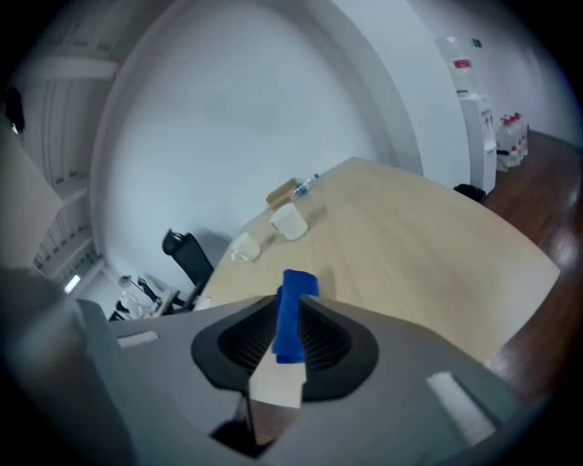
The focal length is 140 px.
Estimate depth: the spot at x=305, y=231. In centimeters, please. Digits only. 44.1
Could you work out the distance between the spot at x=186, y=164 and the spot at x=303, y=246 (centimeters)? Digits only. 111.0
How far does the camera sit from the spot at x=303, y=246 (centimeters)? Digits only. 40.1
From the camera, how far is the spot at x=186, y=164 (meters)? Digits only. 0.854
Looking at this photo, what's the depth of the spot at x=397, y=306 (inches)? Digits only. 5.9
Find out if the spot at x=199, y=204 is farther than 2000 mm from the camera no
